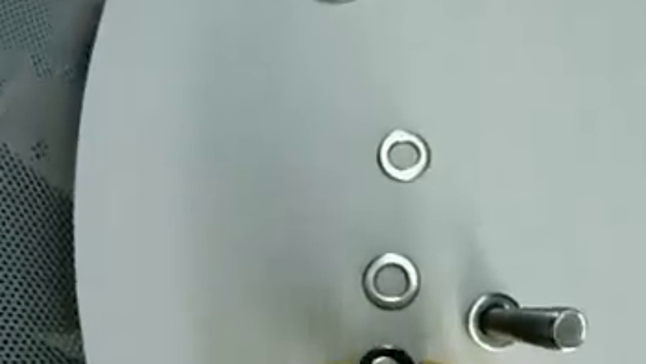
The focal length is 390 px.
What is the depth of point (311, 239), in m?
0.135
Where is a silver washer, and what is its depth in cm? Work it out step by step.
Position in the image: (388, 259)
Edge pixels: (371, 261), (410, 301)
Span in pixels = √((410 - 371)² + (301 - 261)²) = 56 px
Physical span ≈ 1.9 cm
Depth = focal length × physical span / span in pixels = 390 × 1.9 / 56 = 13.2 cm
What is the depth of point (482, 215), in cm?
13.7
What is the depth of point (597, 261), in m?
0.131
